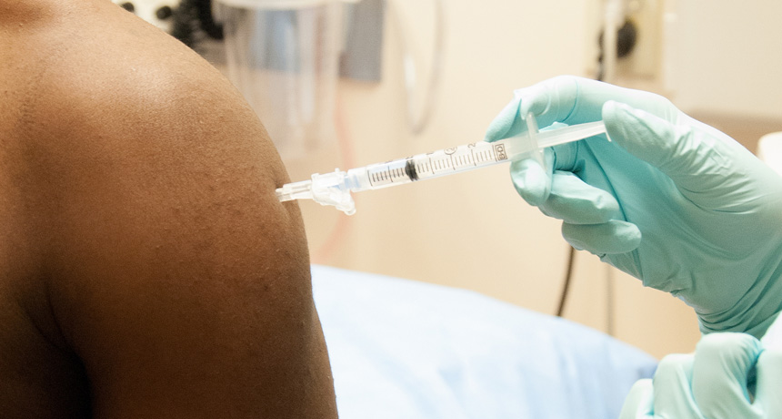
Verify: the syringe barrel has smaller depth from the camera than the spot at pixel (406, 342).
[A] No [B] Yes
[B] Yes
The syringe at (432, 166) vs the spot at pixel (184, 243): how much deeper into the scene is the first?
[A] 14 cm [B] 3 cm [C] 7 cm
[C] 7 cm
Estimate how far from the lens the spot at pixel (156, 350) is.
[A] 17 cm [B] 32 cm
[B] 32 cm
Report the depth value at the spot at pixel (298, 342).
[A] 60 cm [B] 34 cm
[B] 34 cm
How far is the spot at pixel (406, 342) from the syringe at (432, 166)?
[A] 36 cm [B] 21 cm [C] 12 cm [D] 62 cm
[B] 21 cm
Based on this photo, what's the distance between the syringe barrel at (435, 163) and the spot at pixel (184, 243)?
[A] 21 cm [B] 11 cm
[B] 11 cm
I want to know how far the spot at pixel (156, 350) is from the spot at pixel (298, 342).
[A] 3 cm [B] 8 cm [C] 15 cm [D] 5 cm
[D] 5 cm
